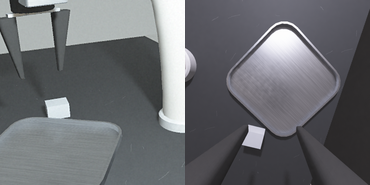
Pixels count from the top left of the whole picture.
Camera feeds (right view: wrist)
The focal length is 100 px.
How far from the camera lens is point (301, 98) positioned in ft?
0.827

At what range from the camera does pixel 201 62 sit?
0.242 m

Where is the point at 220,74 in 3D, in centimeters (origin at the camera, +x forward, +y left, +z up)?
(24.5, 14.4, 4.5)

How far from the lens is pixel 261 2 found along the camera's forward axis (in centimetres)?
23.0

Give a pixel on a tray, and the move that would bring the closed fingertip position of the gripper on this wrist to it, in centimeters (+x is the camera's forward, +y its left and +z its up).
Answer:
[283, 79], offset (11.4, -2.2, 8.2)

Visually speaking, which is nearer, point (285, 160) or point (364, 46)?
point (285, 160)

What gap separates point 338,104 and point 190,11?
3.056 feet

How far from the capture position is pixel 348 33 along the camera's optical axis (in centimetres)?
24.1

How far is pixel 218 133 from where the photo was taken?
10.26 inches

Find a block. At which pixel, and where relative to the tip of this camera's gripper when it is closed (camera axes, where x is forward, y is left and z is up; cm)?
(254,137), offset (9.9, 4.8, -5.7)

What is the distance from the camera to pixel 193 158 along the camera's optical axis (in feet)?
0.874

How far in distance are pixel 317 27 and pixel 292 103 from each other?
19.9cm

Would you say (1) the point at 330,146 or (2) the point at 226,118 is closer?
(2) the point at 226,118

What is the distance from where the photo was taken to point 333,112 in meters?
0.260

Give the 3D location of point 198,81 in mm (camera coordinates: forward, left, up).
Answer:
(246, 200, 29)

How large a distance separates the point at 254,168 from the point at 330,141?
70.0 cm

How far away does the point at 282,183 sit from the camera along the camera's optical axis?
27.9 centimetres

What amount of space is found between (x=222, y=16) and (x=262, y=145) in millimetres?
340
